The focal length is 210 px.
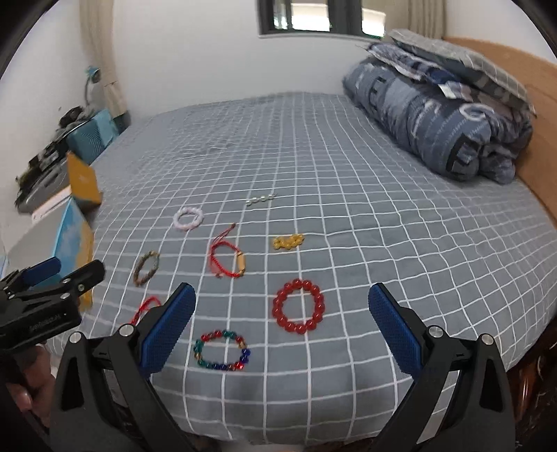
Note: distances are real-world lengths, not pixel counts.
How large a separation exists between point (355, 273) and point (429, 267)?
12.9cm

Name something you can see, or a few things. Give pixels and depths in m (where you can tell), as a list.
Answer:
- soft grey bed (348, 173): 0.508 m
- red string bracelet (227, 261)
- brown bead bracelet (146, 267)
- big red bead bracelet (298, 305)
- pale pink bead bracelet (188, 218)

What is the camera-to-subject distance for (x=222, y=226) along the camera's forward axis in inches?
14.99

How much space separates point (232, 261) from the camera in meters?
0.32

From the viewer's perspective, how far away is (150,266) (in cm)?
31.8

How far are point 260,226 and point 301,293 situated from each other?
0.489ft

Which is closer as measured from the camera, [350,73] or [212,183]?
[212,183]

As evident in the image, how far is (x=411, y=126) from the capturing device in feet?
1.73

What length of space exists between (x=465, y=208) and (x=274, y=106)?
0.95 m

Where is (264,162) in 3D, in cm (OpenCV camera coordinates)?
(-5.6, -18.4, 59.0)

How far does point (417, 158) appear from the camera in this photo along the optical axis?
0.59 metres

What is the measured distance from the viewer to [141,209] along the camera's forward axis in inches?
17.58

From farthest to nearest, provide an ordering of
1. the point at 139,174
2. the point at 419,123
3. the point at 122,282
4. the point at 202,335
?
the point at 139,174
the point at 419,123
the point at 122,282
the point at 202,335

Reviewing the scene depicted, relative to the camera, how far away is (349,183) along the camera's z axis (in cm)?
46.9

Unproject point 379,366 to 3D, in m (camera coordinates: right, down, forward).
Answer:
(0.110, 0.161, 0.191)

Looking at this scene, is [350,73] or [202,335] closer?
[202,335]

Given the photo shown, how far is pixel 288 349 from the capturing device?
0.22m

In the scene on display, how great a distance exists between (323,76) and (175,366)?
1345 millimetres
